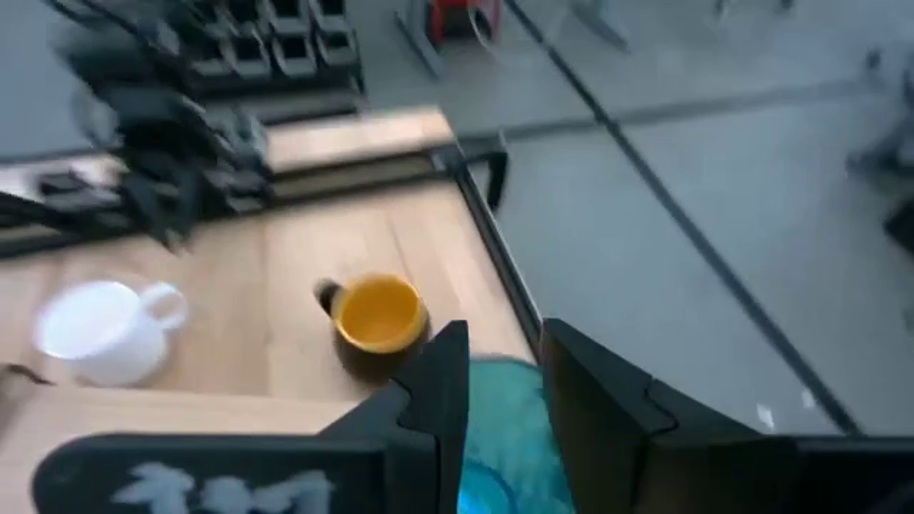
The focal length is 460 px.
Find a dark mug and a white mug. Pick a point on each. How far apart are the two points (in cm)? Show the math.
Dark mug: at (376, 309), depth ≈ 48.8 cm
White mug: at (100, 330), depth ≈ 44.9 cm
Offset across the image ≈ 26.6 cm
Depth offset = 48.8 - 44.9 = 3.9 cm
Total distance = √(offset across the image² + depth offset²) = √(26.6² + 3.9²) = 26.9 cm
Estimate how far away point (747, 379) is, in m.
1.418
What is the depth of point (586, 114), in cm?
222.1
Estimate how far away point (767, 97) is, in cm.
239.4
